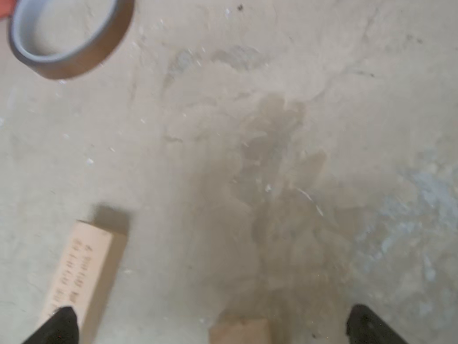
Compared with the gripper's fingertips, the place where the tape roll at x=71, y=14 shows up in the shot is higher.
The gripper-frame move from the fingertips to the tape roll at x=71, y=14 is 10.1 cm to the left, 7.4 cm up and 18.2 cm forward.
